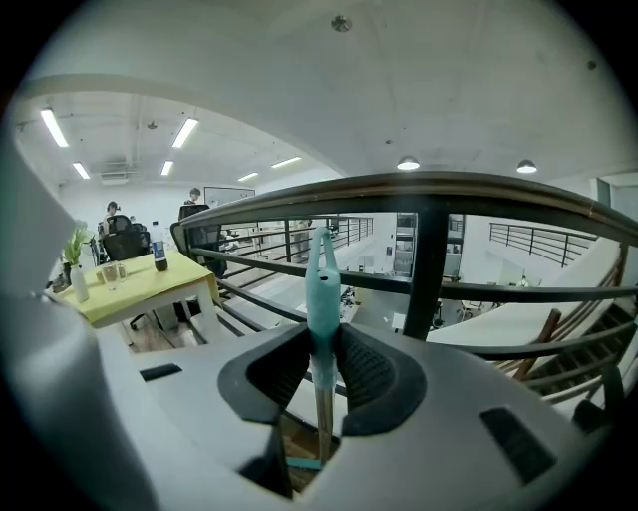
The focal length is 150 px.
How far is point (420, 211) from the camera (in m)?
0.260
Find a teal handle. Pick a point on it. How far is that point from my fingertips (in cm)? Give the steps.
Where the fingertips would meet: at (312, 321), depth: about 10.7 cm
Teal handle: at (322, 282), depth: about 9.2 cm
Ahead = object depth - fingertip depth = 9.2 - 10.7 = -1.5 cm
Right of the fingertips: about 0.8 cm
Down from the fingertips: about -3.3 cm
Straight-line distance = sqrt(ahead^2 + right^2 + down^2) = sqrt((-1.5)^2 + 0.8^2 + (-3.3)^2) = 3.7 cm
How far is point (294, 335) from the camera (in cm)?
8.7
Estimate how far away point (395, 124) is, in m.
2.546
